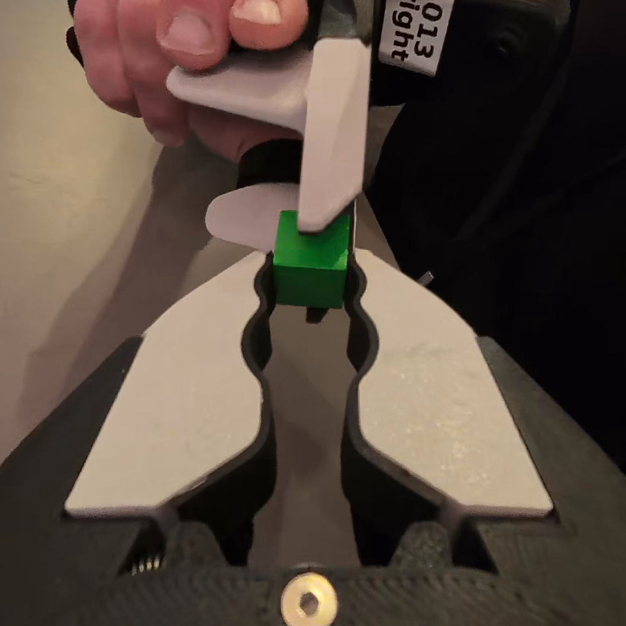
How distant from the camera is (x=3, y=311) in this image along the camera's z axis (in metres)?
0.227

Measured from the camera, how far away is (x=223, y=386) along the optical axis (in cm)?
8.2

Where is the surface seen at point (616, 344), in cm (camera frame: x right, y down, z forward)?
(20.0, 2.1, 29.7)

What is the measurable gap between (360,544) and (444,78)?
247 mm

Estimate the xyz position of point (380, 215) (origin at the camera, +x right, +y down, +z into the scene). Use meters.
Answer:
(0.066, -0.095, 0.433)

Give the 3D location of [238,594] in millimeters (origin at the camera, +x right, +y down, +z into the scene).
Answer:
(-8, 31, 51)

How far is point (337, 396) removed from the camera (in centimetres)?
29.7

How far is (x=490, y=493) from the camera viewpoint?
6.5 centimetres

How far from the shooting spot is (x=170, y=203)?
31.4cm

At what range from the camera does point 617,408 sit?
0.318 metres

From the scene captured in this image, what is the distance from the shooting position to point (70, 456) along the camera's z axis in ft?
0.229

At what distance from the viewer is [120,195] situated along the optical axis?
29.7 centimetres

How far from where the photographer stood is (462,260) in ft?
1.181

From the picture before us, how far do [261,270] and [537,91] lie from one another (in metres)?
0.298

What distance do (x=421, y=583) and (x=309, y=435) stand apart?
225 mm

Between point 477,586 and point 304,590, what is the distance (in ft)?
0.064

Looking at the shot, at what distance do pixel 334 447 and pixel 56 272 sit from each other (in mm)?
190

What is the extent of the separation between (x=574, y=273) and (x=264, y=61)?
259mm
